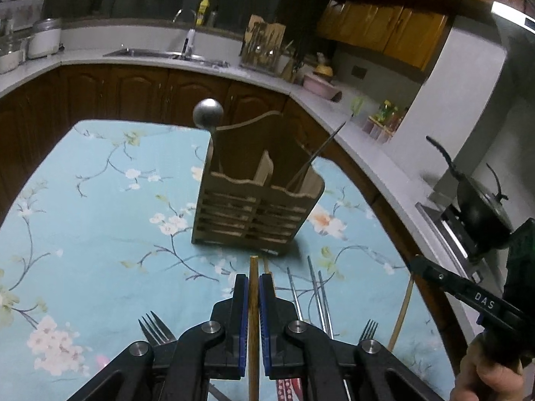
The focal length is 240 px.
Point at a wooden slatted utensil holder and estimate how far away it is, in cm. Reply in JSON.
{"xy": [244, 207], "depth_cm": 29.0}
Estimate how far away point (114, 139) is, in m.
0.428
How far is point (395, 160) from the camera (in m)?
0.914
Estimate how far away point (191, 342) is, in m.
0.066
